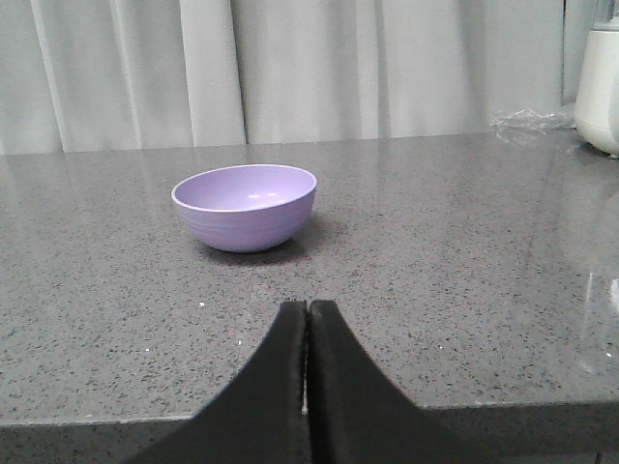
Measured only along the gripper's pointing direction, how far away from the fingertips is the bowl, in centimeters? Return JSON.
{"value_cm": 26.2}
Relative to my fingertips, how far to the side is the bowl, in centimeters? Return JSON. Use signs: + is right.
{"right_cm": -6.6}
